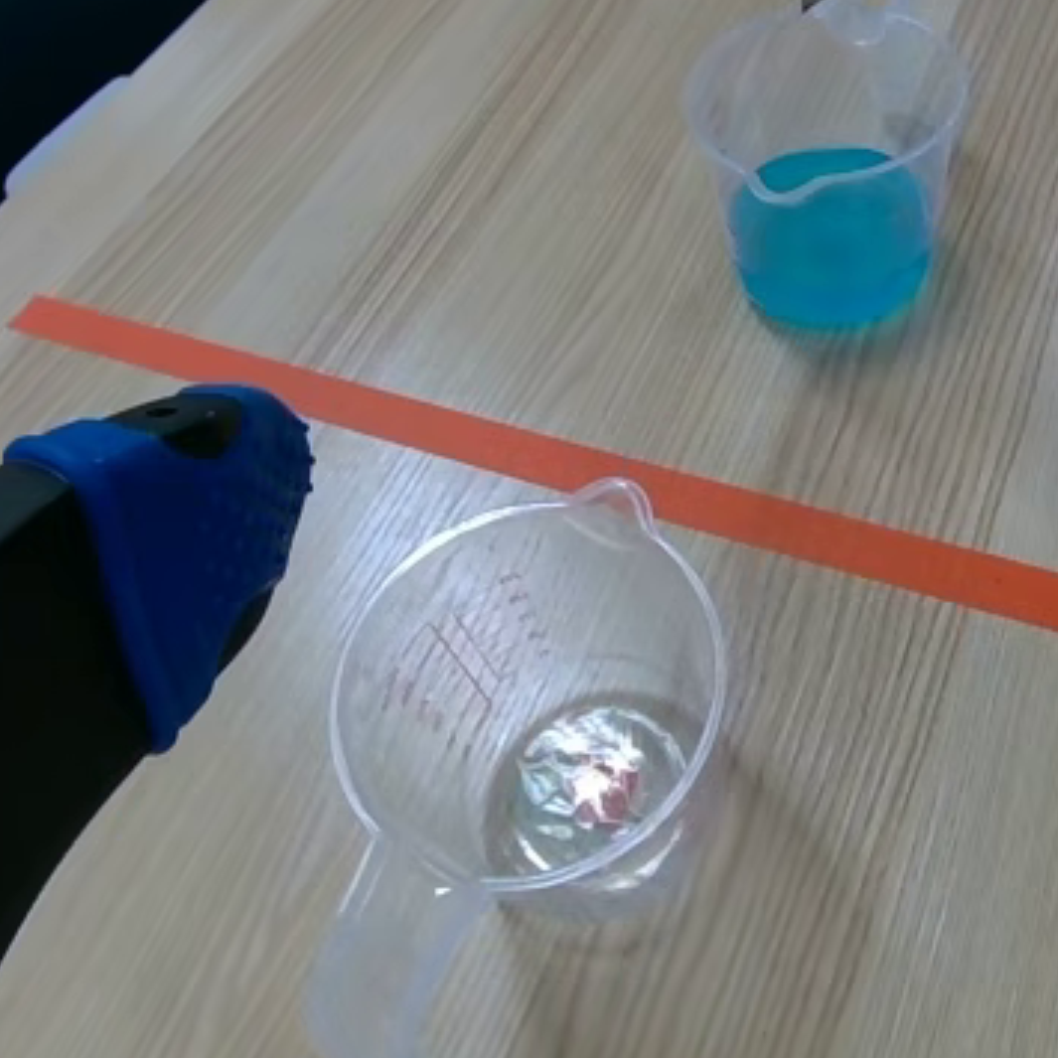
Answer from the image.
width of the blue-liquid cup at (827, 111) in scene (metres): 0.08
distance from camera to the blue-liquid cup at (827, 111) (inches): 18
